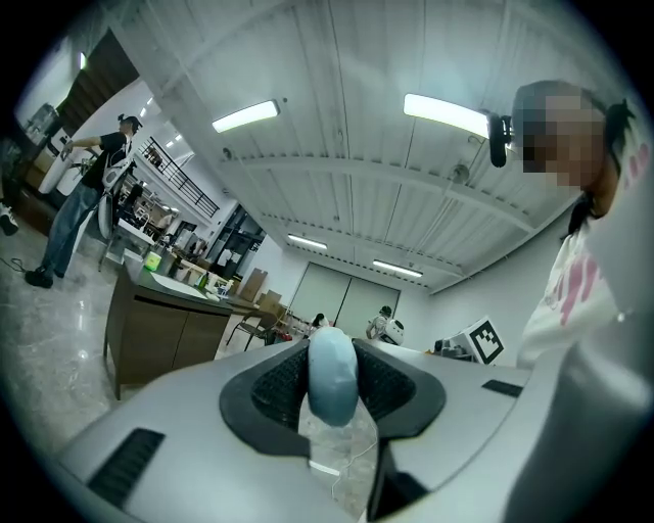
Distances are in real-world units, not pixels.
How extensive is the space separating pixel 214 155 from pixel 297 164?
7.198 feet

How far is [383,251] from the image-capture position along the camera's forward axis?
3.33 m

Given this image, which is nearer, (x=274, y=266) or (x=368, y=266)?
(x=368, y=266)

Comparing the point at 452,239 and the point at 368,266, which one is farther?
the point at 368,266

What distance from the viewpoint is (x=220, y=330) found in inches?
40.33

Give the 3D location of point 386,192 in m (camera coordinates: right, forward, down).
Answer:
(0.854, 2.080, -1.031)

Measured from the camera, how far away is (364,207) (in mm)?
2576

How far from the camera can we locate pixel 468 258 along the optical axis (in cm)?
246.1

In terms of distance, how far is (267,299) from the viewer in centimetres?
511.3

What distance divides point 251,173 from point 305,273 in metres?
3.55

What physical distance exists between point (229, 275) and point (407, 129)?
6840 millimetres

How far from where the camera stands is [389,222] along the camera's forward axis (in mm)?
2638

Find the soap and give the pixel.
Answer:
(332, 373)

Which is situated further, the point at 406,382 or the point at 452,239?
the point at 452,239

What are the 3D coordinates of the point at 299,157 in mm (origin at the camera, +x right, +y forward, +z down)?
(-431, 2015, -1558)

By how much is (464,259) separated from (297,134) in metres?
3.69

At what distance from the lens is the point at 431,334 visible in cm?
352.8

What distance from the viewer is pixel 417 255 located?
3.12m
